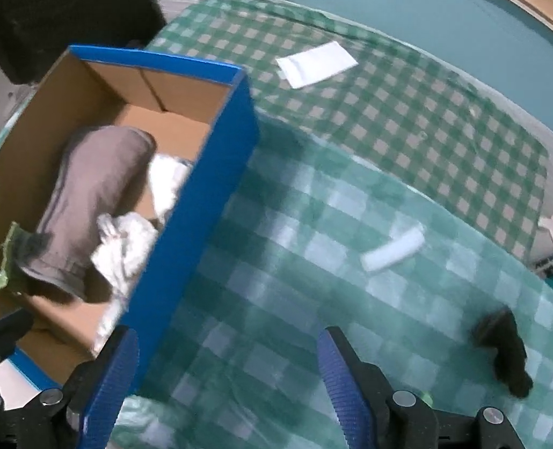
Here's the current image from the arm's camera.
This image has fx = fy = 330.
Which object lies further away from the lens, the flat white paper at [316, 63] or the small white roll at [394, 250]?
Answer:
The flat white paper.
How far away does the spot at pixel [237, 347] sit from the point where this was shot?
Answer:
11.5 in.
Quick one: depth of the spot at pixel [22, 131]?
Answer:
10.6 in.
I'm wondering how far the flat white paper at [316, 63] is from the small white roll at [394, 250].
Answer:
26.4 in.
